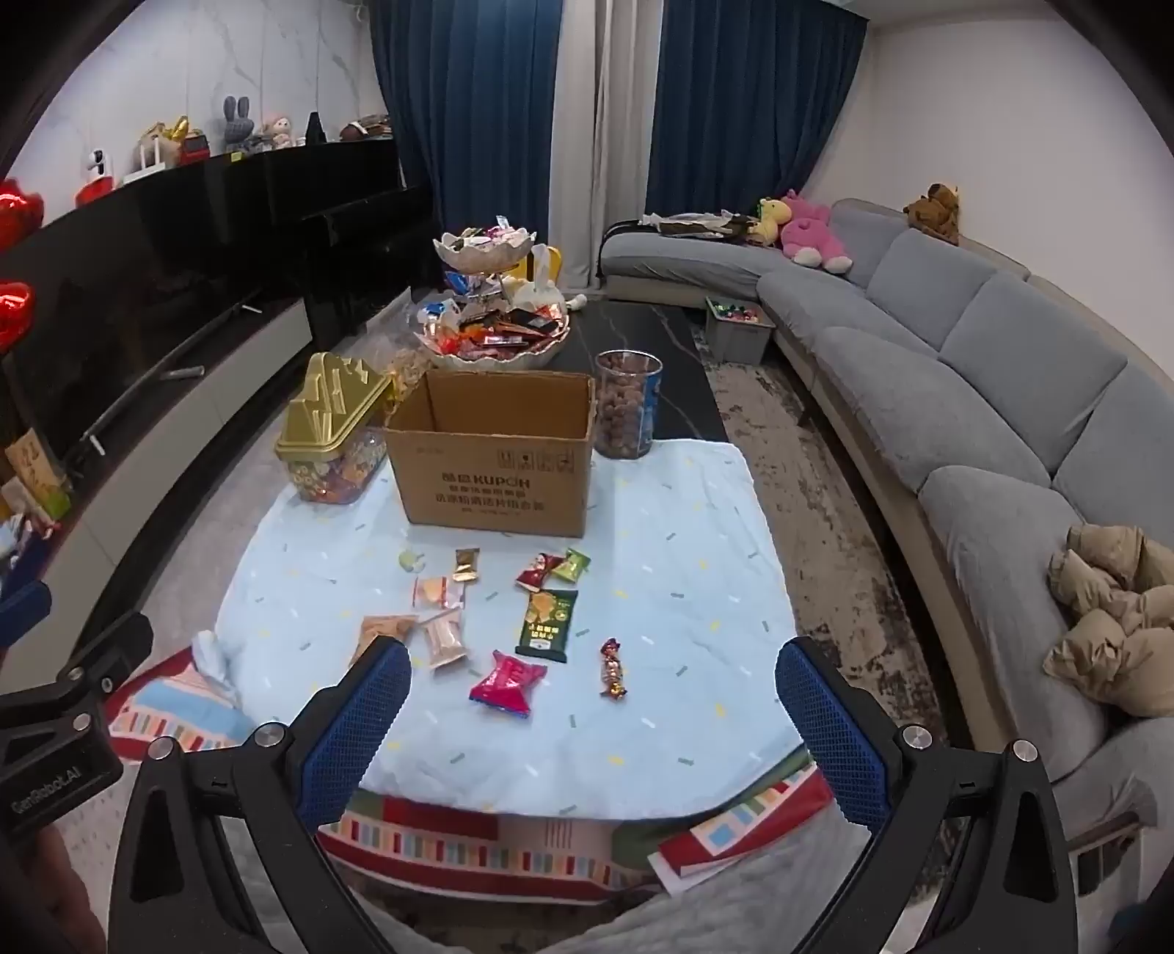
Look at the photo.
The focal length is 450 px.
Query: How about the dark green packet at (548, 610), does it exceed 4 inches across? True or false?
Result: false
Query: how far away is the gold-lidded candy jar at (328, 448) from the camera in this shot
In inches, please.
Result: about 20 inches
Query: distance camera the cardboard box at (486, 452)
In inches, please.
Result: about 19 inches
